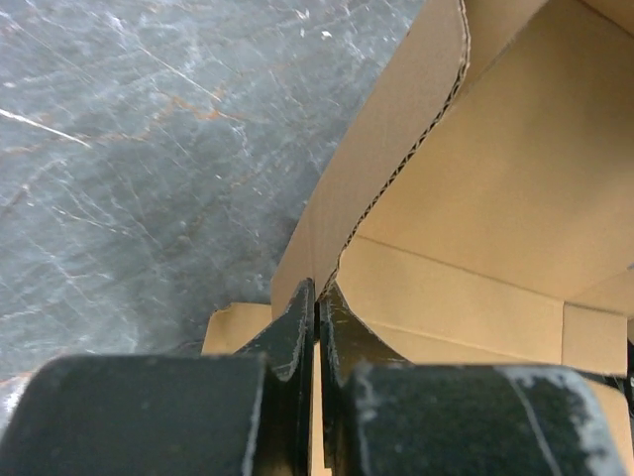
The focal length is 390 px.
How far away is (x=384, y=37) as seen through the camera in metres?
0.358

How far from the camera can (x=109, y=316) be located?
208 millimetres

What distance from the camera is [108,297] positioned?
210 mm

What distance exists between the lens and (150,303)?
0.717ft

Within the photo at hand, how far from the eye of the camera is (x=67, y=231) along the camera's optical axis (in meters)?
0.209

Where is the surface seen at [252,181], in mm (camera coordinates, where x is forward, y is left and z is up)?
(264, 48, 39)

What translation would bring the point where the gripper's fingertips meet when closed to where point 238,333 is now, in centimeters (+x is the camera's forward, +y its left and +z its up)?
(8.2, 4.9, -3.8)

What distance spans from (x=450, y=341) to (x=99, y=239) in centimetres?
24.5

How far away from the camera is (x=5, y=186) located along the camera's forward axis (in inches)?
7.93

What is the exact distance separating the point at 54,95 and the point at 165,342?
156mm

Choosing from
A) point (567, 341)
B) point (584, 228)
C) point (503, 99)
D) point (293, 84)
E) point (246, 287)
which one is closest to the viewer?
point (503, 99)

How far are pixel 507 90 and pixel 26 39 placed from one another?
10.54 inches

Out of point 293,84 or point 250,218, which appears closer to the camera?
point 250,218

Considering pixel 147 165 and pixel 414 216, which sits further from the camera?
pixel 414 216

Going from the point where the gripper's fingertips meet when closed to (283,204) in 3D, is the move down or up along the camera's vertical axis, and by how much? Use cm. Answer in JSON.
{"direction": "up", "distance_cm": 4.3}

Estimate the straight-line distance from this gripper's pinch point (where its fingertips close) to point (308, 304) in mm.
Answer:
36

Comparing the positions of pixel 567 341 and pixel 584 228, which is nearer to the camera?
pixel 584 228

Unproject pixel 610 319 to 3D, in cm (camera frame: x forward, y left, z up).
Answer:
(35.9, -26.9, -7.5)

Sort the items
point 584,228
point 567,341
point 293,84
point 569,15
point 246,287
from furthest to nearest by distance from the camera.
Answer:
1. point 567,341
2. point 293,84
3. point 584,228
4. point 246,287
5. point 569,15

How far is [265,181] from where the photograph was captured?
0.269 metres

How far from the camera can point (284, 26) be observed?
309 millimetres

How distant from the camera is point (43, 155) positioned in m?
0.212

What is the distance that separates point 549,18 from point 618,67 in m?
0.047

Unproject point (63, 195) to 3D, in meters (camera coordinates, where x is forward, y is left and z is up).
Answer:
(0.212, 0.143, 0.024)

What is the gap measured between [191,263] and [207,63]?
142 mm

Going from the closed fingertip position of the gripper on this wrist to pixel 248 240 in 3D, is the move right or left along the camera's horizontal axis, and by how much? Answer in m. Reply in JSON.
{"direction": "left", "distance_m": 0.047}

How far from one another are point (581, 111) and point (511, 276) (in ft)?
0.508
